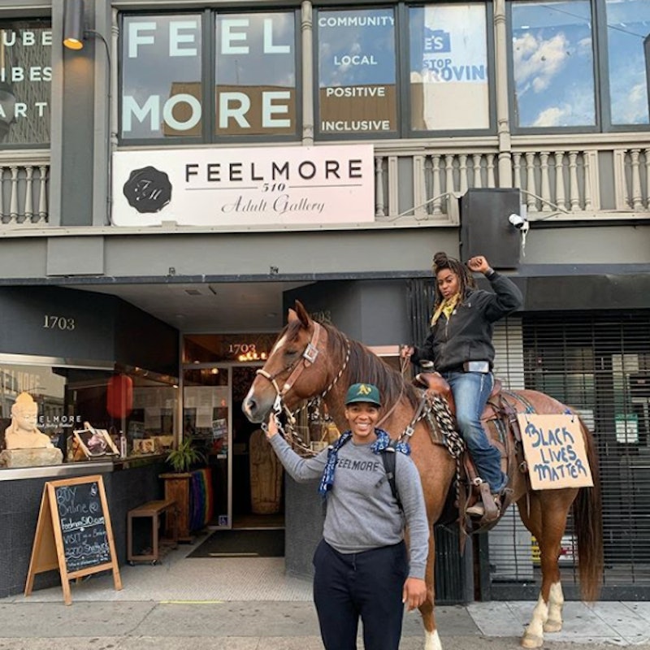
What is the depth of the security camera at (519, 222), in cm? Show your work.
Endpoints: (508, 218), (528, 226)
Real size ≈ 20.8 cm
Size in the image = sqrt((528 - 508)^2 + (226 - 218)^2) = 22 px
Focal length ≈ 680 px
Distance from the camera = focal length * real size / size in the image = 680 * 20.8 / 22 = 642.9 cm
